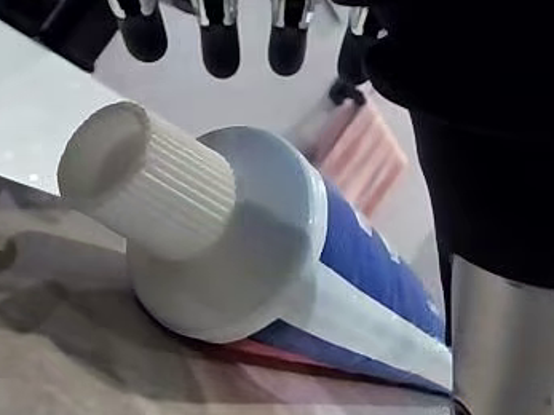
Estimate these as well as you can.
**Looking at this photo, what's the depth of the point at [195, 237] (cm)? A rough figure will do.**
9 cm

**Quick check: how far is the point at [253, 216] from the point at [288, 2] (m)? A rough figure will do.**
0.09 m

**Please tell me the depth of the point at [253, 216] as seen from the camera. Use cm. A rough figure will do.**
9 cm

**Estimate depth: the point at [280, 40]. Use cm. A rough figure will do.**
17 cm

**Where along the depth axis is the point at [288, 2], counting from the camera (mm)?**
148 mm

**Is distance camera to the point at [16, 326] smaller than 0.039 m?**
no

